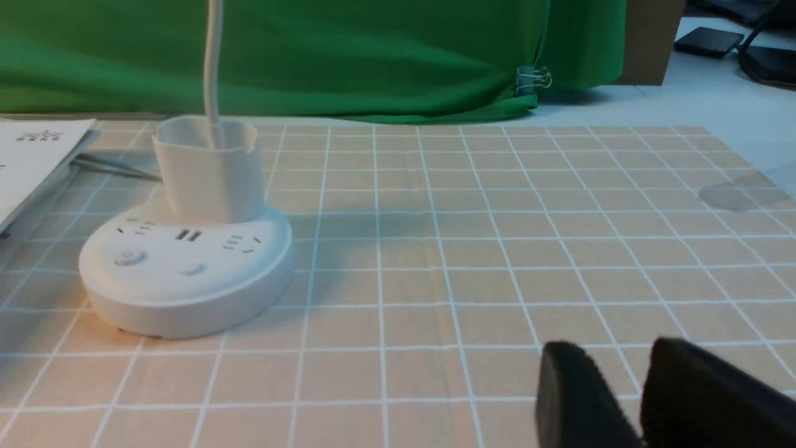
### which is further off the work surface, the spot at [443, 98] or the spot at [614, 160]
spot at [443, 98]

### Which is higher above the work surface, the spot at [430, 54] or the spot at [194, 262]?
spot at [430, 54]

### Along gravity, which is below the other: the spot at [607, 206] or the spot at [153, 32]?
spot at [607, 206]

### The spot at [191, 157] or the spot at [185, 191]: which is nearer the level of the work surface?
spot at [185, 191]

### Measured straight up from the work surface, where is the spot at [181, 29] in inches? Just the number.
3.4

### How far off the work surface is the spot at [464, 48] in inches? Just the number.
3.0

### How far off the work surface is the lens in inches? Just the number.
9.7

